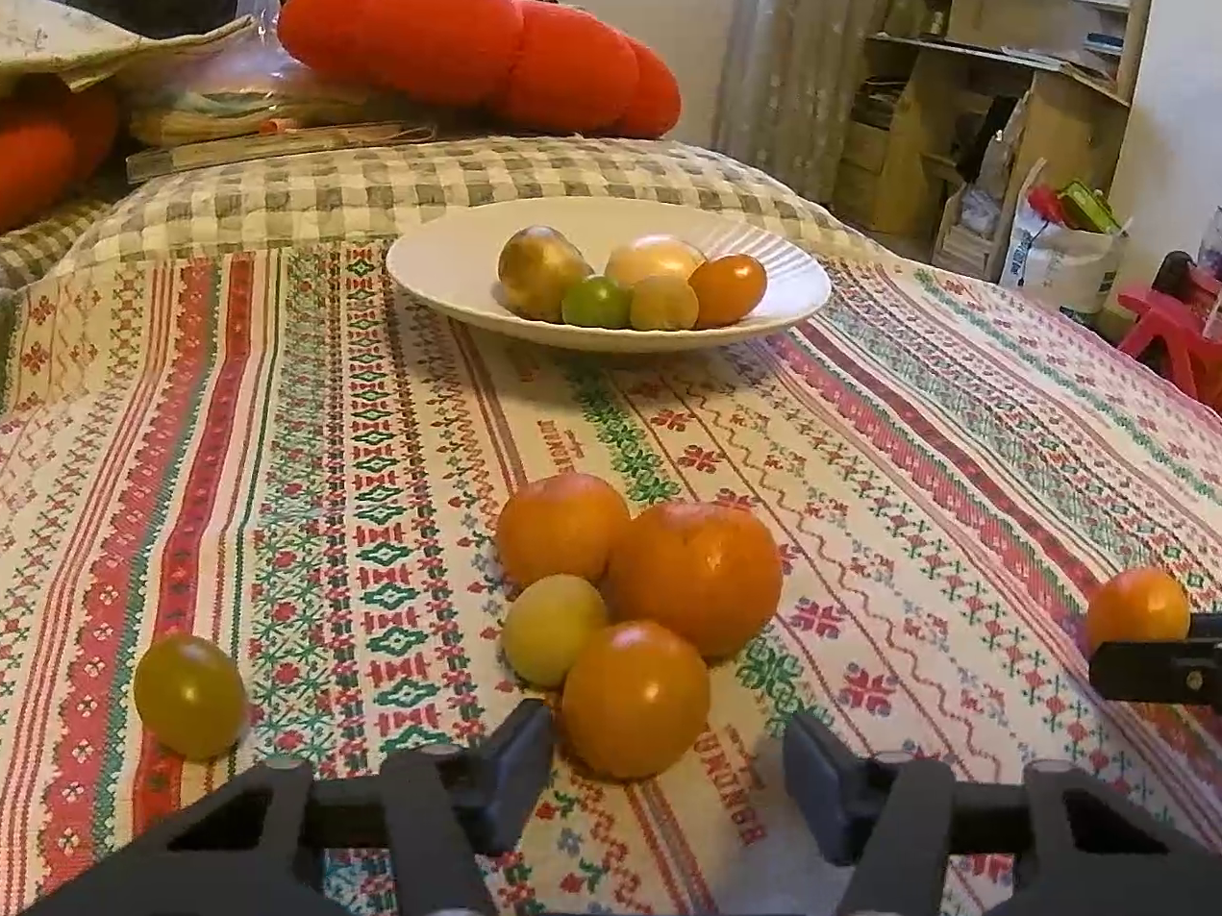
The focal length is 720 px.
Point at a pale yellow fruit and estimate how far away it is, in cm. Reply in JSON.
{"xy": [556, 630], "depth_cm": 15.8}
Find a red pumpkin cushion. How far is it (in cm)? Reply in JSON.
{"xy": [479, 43], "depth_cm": 37.4}
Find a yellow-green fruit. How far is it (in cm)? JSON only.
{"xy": [190, 694], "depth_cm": 12.7}
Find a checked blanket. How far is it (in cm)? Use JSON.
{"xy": [306, 197], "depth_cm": 31.2}
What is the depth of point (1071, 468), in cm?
29.2
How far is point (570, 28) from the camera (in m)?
0.407
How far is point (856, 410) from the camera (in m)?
0.304
